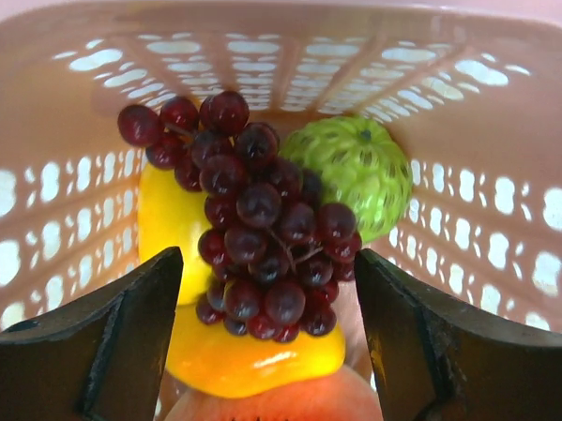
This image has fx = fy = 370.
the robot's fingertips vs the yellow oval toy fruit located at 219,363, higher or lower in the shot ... Higher.
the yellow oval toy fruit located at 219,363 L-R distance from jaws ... 0.029 meters left.
